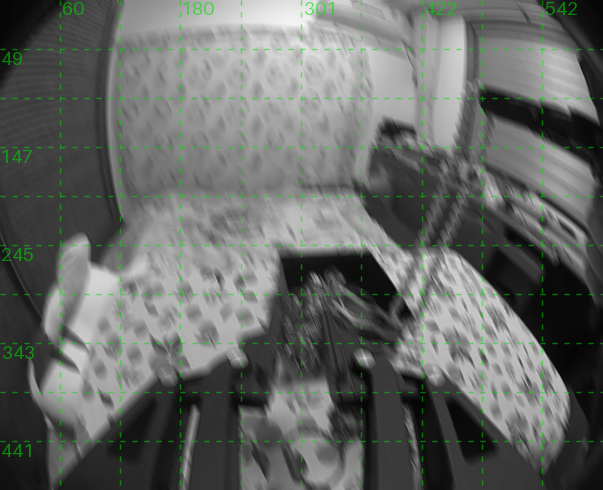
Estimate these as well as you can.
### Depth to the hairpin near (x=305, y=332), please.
roughly 12.3 cm

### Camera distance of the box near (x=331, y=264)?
roughly 31.0 cm

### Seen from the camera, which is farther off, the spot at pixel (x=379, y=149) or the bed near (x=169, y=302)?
the spot at pixel (x=379, y=149)

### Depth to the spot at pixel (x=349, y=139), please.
roughly 194.5 cm

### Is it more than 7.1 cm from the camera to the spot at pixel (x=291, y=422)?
yes

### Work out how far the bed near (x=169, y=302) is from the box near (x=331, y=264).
roughly 22.7 cm

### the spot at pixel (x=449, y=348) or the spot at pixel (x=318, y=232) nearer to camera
the spot at pixel (x=449, y=348)

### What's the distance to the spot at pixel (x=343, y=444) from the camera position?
roughly 15.6 cm

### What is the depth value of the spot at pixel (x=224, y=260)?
roughly 79.6 cm

